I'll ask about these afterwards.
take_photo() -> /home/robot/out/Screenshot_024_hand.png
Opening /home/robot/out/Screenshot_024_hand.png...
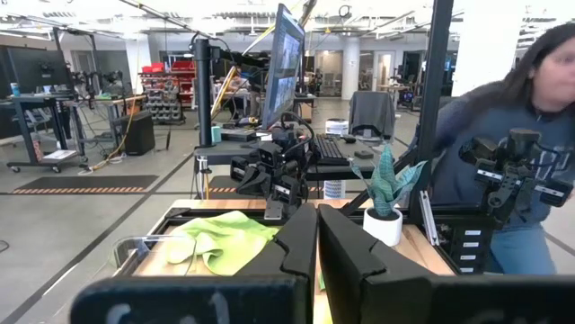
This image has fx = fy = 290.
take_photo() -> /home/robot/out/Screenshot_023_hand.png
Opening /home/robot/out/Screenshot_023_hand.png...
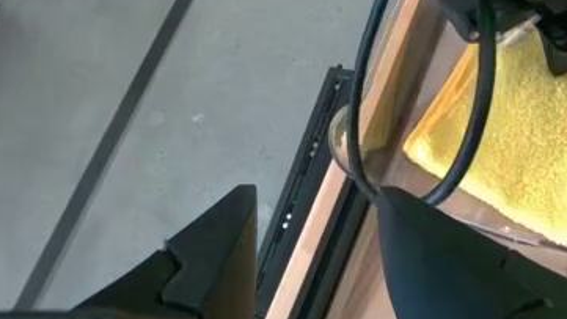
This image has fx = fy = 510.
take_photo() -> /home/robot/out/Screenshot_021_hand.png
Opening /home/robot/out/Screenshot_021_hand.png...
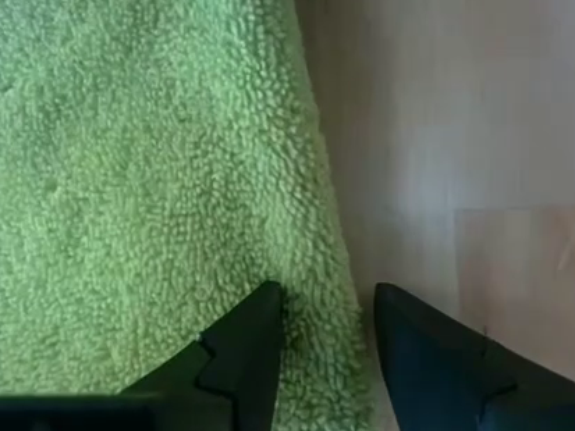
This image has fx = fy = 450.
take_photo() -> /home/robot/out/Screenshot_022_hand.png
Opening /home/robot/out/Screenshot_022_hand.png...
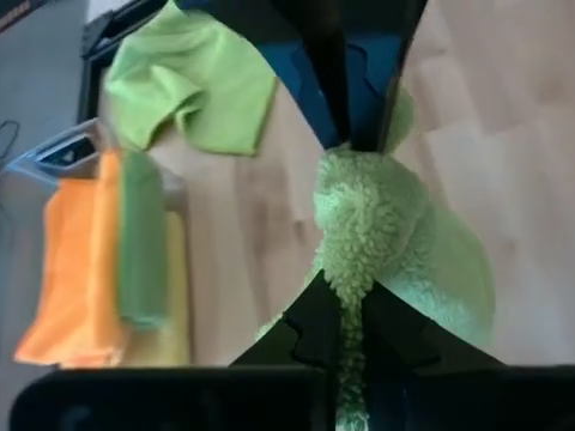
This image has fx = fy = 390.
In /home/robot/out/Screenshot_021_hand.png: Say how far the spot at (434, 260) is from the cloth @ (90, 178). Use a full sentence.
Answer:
Taking depth into account, the spot at (434, 260) and the cloth @ (90, 178) are 0.3 feet apart.
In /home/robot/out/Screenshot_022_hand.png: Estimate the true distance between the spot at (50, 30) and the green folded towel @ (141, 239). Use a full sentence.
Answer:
The real-world distance between the spot at (50, 30) and the green folded towel @ (141, 239) is approximately 9.5 feet.
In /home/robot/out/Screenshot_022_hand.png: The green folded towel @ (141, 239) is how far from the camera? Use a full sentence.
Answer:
The green folded towel @ (141, 239) sits 1.1 feet from the camera.
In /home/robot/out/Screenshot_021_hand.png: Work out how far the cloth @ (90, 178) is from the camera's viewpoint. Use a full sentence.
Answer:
The estimated depth of the cloth @ (90, 178) from the camera is 0.4 feet.
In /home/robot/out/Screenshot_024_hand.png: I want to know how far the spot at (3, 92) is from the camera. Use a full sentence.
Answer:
The spot at (3, 92) sits 10.9 feet from the camera.
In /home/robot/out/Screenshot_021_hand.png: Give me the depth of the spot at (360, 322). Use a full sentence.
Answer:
The distance from the camera to the spot at (360, 322) is 0.3 feet.
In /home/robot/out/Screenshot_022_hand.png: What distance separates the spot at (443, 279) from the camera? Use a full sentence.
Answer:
The distance between the lens and the spot at (443, 279) is 0.4 feet.
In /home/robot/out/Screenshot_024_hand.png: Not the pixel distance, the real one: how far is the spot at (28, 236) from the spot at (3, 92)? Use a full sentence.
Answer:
The distance separating the spot at (28, 236) and the spot at (3, 92) is roughly 7.6 feet.
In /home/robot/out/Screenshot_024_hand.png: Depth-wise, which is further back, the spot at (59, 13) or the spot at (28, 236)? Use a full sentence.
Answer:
Looking at the spot at (59, 13) and the spot at (28, 236), the one further back is the spot at (59, 13).
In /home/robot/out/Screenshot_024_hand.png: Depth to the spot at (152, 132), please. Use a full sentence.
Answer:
The spot at (152, 132) lies at roughly 13.9 feet from the camera.
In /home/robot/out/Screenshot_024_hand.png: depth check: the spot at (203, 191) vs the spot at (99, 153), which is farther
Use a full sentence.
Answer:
Ranking the spot at (203, 191) and the spot at (99, 153) by depth, the farther comes out as the spot at (99, 153).
